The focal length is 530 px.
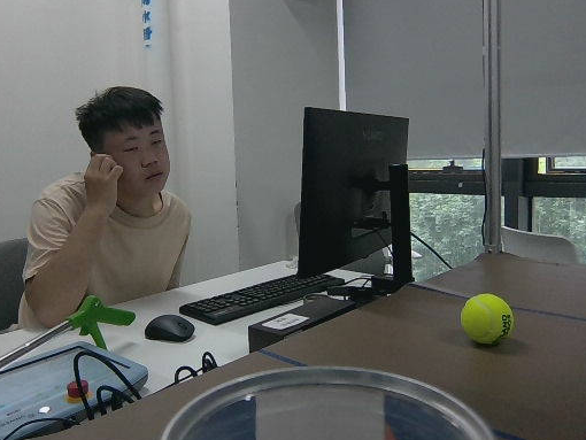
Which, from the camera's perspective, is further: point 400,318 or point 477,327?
point 400,318

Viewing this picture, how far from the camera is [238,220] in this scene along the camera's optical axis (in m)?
2.373

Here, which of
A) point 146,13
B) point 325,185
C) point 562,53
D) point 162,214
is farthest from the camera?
point 146,13

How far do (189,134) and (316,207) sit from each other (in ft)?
5.307

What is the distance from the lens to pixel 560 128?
87.88 inches

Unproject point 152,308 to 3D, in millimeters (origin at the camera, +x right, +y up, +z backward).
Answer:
(-342, -215, -1298)

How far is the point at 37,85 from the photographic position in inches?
90.62

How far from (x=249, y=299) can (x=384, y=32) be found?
1.862m

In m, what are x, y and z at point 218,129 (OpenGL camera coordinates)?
(-0.331, 0.406, -2.361)

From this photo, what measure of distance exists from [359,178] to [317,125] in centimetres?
20.0

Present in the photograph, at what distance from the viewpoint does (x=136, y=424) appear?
1.790 feet

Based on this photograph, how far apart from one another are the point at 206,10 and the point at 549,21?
4.764ft

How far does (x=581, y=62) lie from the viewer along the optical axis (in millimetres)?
2149

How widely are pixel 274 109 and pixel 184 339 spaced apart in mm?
1619

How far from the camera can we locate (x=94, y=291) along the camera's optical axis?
133.6cm

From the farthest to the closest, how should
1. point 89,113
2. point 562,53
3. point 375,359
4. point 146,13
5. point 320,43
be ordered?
1. point 320,43
2. point 146,13
3. point 562,53
4. point 89,113
5. point 375,359

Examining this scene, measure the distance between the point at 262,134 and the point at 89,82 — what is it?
85.7 cm

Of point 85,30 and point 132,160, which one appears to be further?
point 85,30

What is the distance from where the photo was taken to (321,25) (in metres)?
2.691

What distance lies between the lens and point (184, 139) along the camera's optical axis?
97.86 inches

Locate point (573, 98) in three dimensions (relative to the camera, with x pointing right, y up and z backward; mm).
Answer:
(1146, 498, -2185)

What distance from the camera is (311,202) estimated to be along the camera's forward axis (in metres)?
0.973

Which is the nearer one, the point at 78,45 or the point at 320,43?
the point at 78,45
